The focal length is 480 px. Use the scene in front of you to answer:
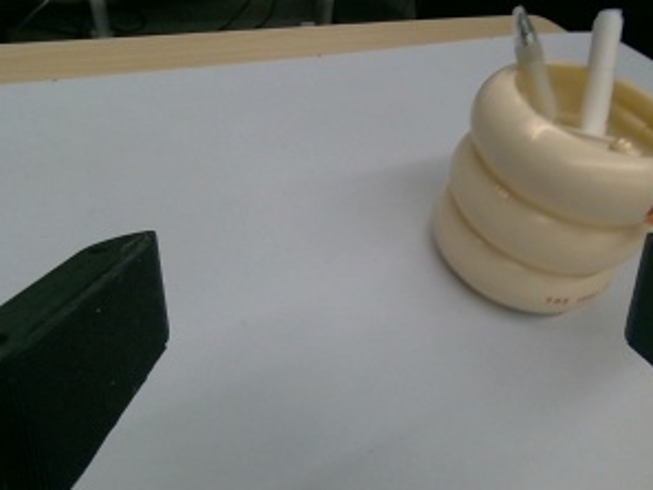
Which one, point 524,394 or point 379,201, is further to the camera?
point 379,201

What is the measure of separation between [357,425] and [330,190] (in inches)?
5.75

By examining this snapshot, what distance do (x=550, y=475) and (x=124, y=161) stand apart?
27.1cm

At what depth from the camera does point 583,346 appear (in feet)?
0.771

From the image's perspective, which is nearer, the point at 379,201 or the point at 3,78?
the point at 379,201

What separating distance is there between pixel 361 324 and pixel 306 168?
0.119 metres

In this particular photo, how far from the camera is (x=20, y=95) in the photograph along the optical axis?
314 mm

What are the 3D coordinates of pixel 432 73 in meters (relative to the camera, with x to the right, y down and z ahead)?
(0.094, -0.152, 0.417)

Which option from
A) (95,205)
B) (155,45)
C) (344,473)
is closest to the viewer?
(344,473)

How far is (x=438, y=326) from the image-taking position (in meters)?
0.233

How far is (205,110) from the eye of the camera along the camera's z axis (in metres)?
0.331

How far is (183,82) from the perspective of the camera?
352 mm

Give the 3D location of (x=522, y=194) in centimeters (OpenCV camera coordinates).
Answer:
(8.4, -2.2, 19.8)

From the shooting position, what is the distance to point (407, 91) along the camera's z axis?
389 mm

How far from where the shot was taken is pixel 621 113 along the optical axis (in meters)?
0.233

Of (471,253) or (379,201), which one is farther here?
(379,201)

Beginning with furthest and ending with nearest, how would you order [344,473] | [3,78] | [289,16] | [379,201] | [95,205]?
[289,16] > [3,78] > [379,201] > [95,205] > [344,473]

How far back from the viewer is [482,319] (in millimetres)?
239

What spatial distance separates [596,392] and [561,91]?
0.155m

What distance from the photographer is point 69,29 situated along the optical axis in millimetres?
1589

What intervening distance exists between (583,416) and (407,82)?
29.2 centimetres

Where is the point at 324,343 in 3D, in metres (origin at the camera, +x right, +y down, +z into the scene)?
(-0.001, 0.045, 0.219)
